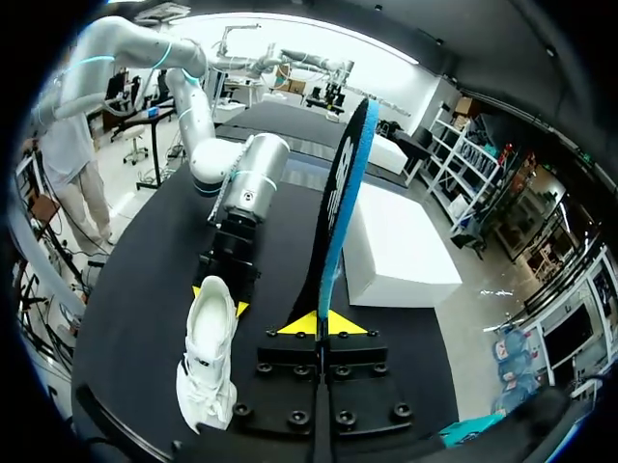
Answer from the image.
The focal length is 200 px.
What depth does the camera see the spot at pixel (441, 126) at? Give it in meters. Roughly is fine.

3.6 meters

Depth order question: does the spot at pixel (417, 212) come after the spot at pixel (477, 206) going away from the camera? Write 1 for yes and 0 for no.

0

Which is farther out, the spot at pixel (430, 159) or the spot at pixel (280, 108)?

the spot at pixel (430, 159)

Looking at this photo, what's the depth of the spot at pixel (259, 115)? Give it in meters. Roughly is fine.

1.4 meters

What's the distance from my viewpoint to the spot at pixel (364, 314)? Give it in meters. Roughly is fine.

0.5 meters

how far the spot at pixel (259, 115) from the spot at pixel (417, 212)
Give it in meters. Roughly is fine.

1.5 meters

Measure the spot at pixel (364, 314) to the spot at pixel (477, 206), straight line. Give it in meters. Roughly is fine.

3.2 meters

